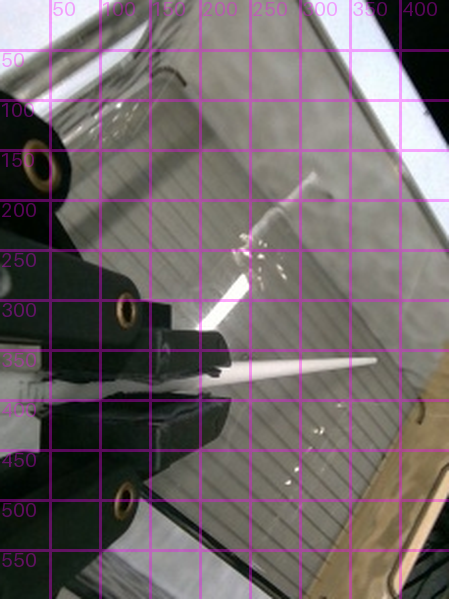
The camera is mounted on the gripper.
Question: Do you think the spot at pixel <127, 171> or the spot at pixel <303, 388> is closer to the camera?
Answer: the spot at pixel <127, 171>

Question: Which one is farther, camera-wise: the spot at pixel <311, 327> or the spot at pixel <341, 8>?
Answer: the spot at pixel <341, 8>

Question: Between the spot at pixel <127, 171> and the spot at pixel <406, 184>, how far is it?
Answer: approximately 4.8 inches

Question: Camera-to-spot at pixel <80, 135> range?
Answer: approximately 7.5 inches

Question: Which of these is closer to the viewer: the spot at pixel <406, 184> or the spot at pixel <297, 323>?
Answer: the spot at pixel <406, 184>

